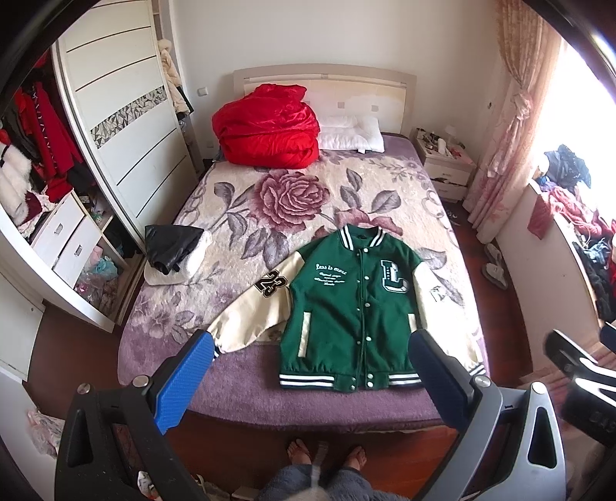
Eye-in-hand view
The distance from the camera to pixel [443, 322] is 71.8 cm.
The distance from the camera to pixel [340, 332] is 73.6 cm.
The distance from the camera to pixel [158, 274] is 86.2 cm.
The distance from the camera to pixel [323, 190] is 117.4 cm.
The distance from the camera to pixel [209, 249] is 98.0 cm.
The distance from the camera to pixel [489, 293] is 151.6 cm.
